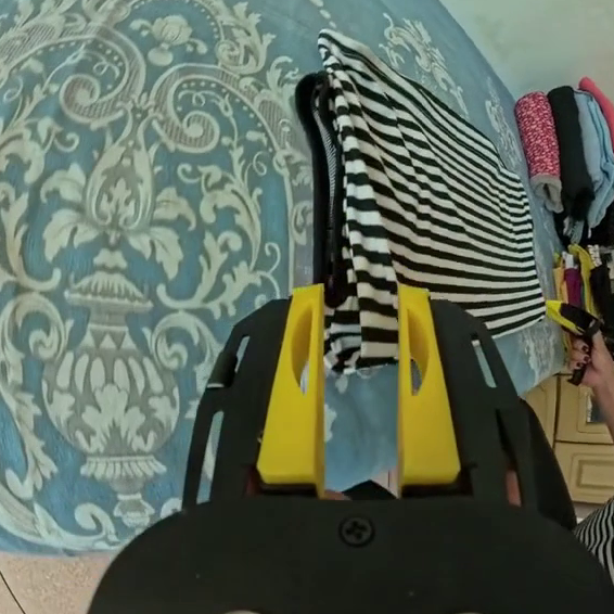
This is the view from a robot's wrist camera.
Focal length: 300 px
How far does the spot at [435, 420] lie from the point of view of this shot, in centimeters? 7.0 centimeters
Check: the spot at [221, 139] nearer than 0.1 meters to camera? no
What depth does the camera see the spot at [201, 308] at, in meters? 0.163 meters
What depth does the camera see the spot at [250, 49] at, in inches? 7.5 inches
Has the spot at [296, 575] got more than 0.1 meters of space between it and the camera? no
